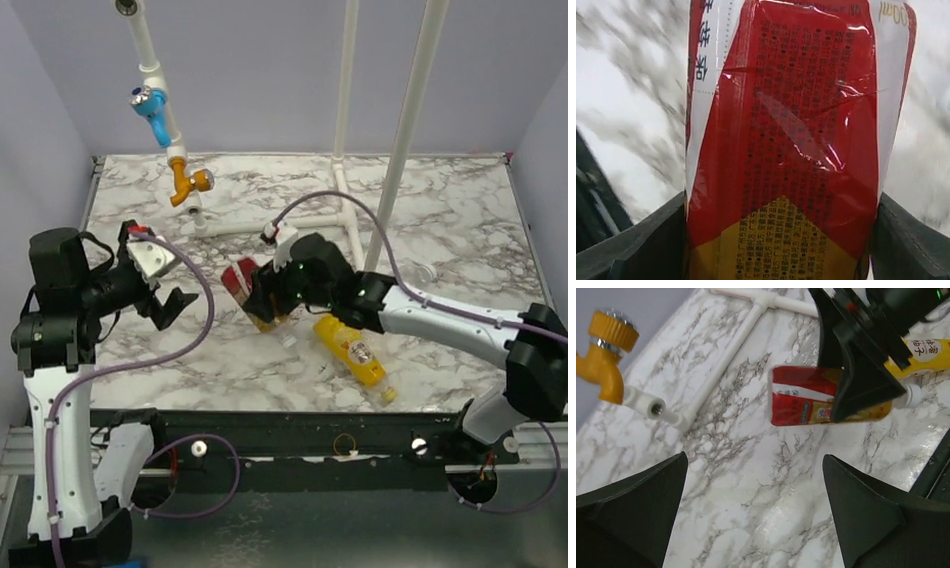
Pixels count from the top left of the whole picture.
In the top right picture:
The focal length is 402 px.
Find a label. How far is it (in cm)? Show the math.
Location: (783, 133)
Opposite edges: (686, 174), (883, 184)
Span in the image = sqrt((883 - 686)**2 + (184 - 174)**2) = 197 px
Actual span ~ 5.6 cm
Depth = focal length * actual span / span in the image = 402 * 5.6 / 197 = 11.4 cm
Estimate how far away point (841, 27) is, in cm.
10.4
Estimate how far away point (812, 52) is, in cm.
10.4
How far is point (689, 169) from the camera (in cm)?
11.2
